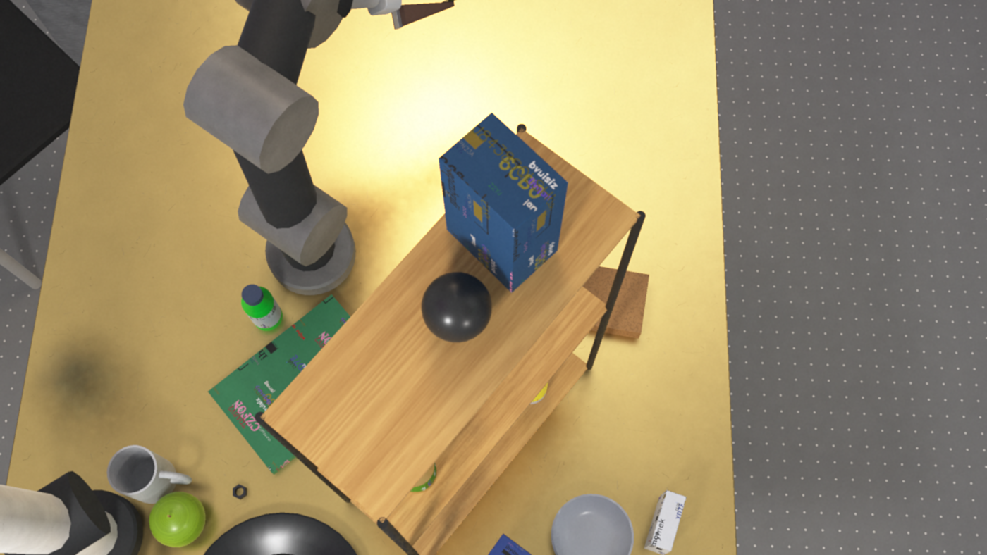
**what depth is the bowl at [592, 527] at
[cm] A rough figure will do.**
157 cm

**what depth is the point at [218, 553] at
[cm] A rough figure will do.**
154 cm

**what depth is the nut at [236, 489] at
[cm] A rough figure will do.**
158 cm

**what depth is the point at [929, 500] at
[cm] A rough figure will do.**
243 cm

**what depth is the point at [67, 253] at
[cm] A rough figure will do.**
171 cm

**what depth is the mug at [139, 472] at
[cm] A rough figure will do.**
159 cm

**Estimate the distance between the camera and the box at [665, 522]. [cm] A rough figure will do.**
150 cm

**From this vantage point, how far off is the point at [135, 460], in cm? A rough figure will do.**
158 cm

